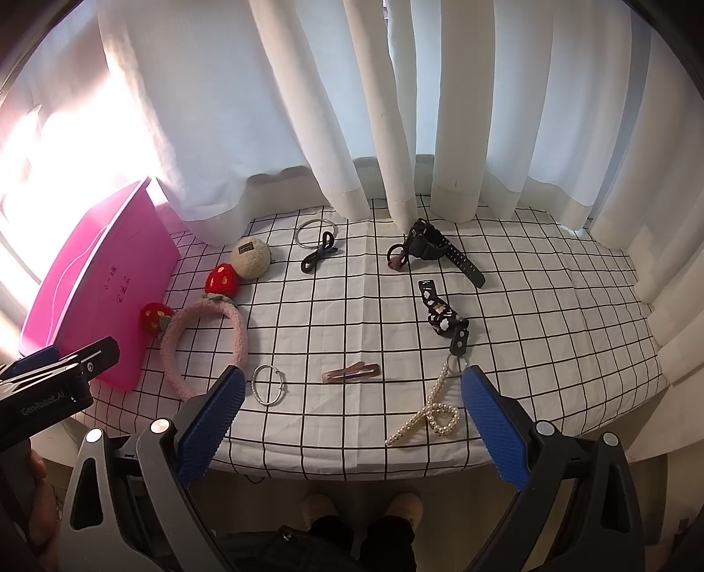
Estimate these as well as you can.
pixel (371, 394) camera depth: 304 millimeters
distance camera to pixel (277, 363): 336 millimeters
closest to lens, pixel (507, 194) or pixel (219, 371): pixel (219, 371)
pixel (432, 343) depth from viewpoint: 331 millimeters
